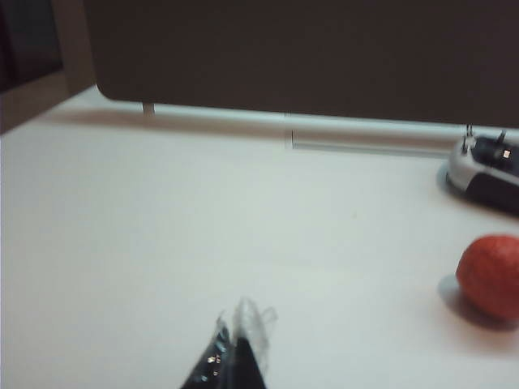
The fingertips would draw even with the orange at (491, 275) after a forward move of 181 mm.
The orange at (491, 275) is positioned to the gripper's right.
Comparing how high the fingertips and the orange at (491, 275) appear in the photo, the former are lower.
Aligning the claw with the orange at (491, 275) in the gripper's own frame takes 199 mm right and 134 mm down.
